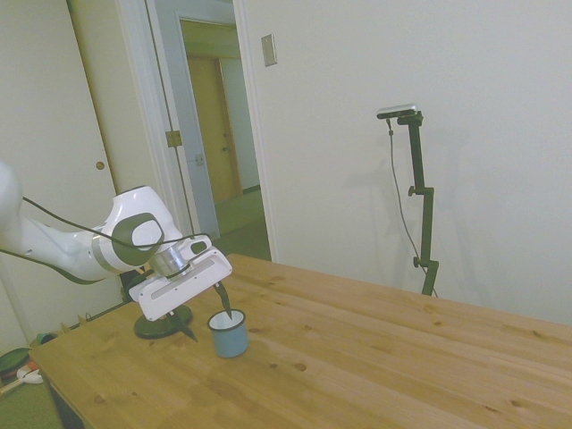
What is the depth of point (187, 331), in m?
0.75
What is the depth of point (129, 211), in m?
0.63
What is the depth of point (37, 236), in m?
0.57
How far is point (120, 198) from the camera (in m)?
0.65
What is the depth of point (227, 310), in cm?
78.1
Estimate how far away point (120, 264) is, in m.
0.59
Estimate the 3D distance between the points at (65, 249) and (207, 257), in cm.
25.5
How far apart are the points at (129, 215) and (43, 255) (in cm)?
14.4
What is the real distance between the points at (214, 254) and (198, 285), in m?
0.07
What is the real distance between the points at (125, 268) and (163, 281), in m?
0.12
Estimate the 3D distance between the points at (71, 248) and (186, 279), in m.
0.22
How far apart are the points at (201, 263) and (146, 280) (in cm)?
11.3
